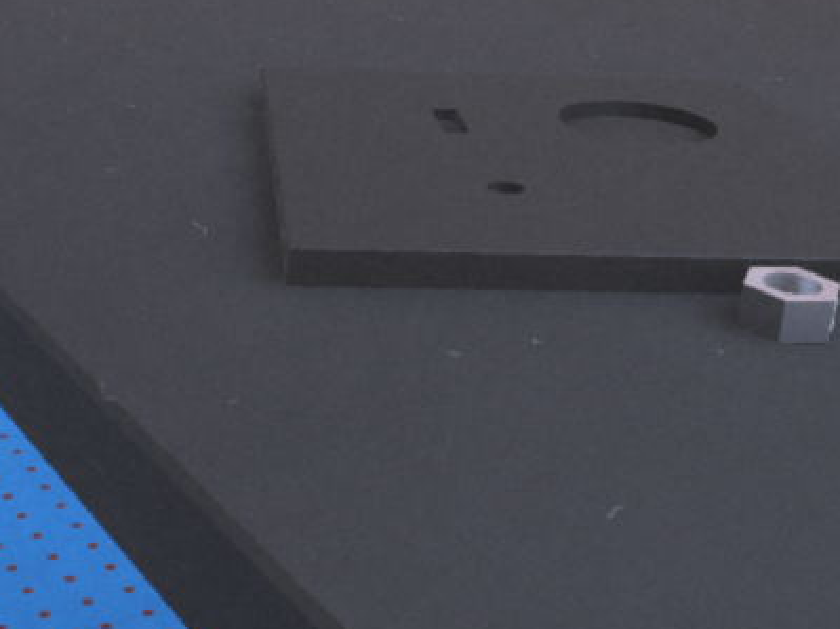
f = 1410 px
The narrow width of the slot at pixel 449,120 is 8 mm.
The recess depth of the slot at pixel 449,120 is 4 mm.
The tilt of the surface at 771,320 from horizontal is 89°.
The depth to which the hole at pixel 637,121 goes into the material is 5 mm.
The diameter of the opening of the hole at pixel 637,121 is 49 mm.
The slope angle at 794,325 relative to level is 90°.
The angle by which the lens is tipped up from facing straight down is 67°.
